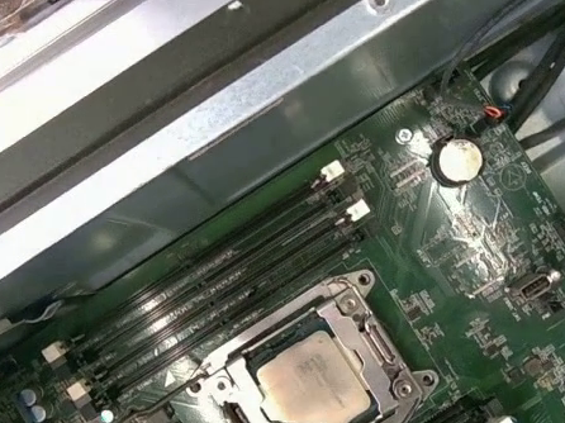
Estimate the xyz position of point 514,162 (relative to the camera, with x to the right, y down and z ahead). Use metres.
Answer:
(0.109, -0.023, 0.241)

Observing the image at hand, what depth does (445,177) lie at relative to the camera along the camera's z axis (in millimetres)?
235

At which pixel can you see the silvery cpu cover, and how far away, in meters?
(376, 347), 0.226 meters

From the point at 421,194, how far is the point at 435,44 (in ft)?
0.236

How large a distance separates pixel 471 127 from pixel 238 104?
0.594 feet

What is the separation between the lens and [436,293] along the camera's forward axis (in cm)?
23.5

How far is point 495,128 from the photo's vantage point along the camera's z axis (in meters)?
0.242

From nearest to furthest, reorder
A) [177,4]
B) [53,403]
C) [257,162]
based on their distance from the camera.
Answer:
[257,162] < [53,403] < [177,4]

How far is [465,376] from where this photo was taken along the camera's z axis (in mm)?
232

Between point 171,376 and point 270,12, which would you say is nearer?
point 270,12

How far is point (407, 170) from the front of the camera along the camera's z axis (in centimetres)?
23.9

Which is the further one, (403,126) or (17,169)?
(403,126)

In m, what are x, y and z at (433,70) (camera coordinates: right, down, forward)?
(0.069, -0.064, 0.238)

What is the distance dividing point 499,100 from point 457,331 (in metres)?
0.117

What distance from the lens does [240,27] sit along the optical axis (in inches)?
3.52

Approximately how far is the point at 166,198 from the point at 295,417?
124 mm

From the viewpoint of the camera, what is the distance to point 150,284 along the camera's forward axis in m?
0.232

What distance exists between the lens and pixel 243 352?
226 millimetres
